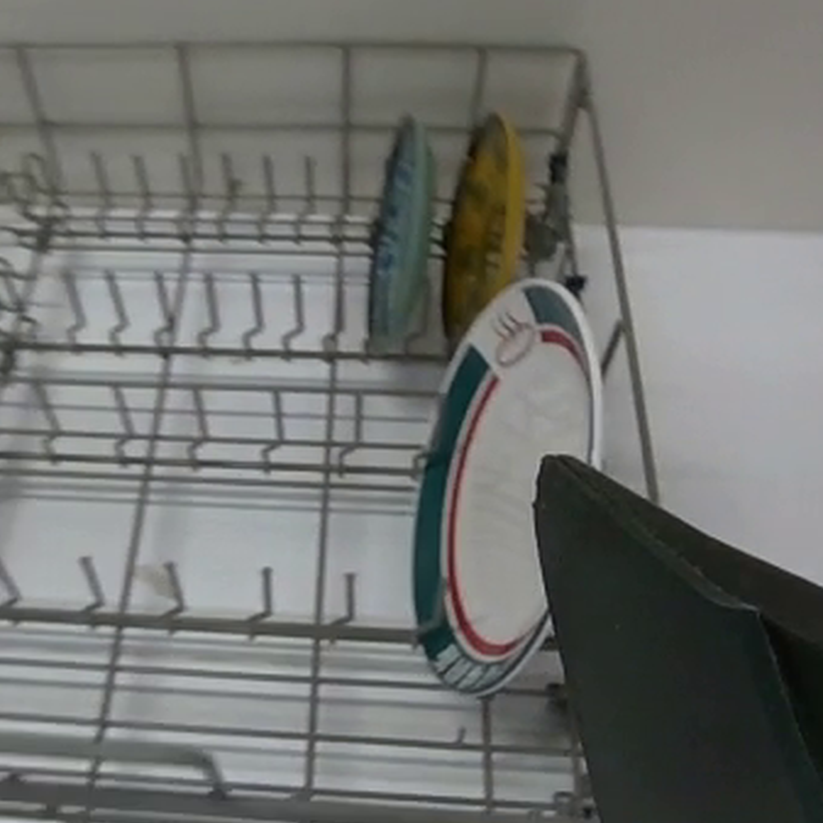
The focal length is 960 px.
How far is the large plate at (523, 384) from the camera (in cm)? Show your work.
True span ~ 19.6 cm
Opposite edges: (458, 688), (554, 285)
Apparent span = sqrt((554 - 458)**2 + (688 - 285)**2) = 414 px
Distance = focal length * true span / apparent span = 960 * 19.6 / 414 = 45.4 cm
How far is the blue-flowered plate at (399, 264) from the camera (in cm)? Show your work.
True span ~ 13.3 cm
Opposite edges: (389, 344), (417, 121)
Apparent span = sqrt((417 - 389)**2 + (344 - 121)**2) = 225 px
Distance = focal length * true span / apparent span = 960 * 13.3 / 225 = 56.7 cm
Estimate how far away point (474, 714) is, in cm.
51.3
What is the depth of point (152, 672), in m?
0.534
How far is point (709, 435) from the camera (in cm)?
61.7
